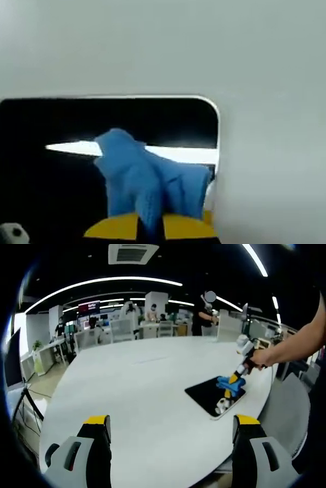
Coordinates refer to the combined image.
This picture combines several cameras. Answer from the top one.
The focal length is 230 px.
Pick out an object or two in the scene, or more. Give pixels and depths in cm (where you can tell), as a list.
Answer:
- blue cleaning cloth (147, 183): 10.8 cm
- mirror (38, 159)

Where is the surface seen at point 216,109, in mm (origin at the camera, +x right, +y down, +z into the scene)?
(33, -8, 140)

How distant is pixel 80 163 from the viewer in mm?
157

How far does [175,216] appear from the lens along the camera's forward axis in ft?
0.34

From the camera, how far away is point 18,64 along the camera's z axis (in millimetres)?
226

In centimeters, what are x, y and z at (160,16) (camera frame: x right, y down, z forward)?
(0.0, -9.1, 18.3)

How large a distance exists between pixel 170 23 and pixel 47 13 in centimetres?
17.3

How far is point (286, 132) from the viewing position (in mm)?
129

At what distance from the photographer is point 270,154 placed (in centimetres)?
12.8

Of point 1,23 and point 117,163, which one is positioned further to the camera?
point 1,23

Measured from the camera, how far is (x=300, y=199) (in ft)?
0.38

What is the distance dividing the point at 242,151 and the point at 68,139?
0.12 metres

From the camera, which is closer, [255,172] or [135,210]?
[135,210]

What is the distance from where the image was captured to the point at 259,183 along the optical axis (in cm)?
12.5

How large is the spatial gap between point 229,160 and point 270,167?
1.03 inches

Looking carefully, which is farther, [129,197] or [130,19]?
[130,19]

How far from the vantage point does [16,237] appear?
15.3cm

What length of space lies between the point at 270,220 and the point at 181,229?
62mm
